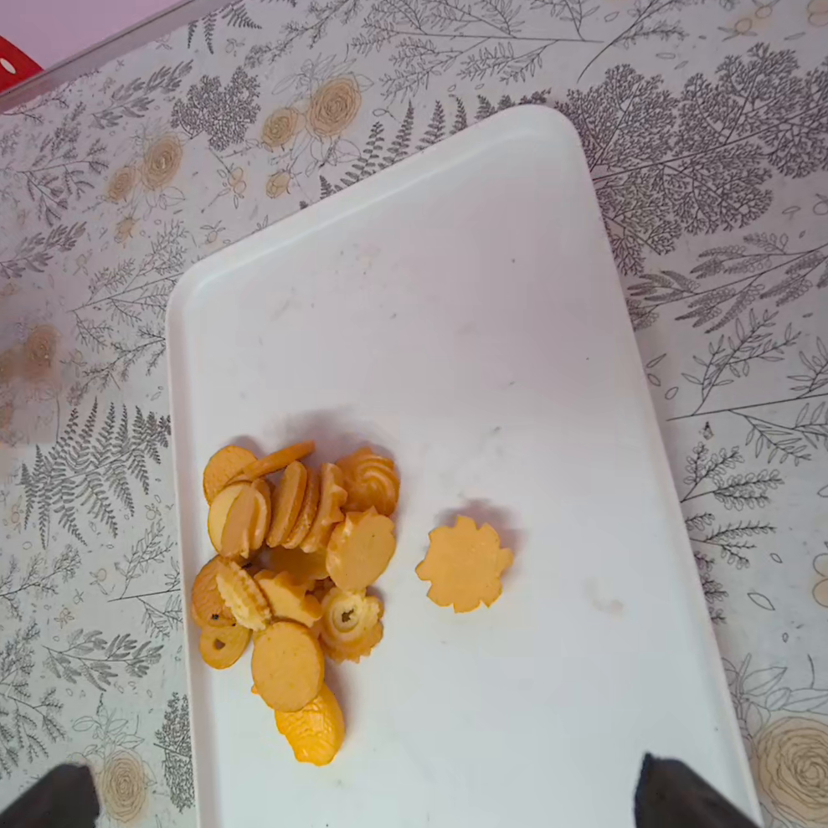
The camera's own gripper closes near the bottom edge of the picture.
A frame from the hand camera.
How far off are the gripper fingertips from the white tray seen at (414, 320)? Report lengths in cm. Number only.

26.3

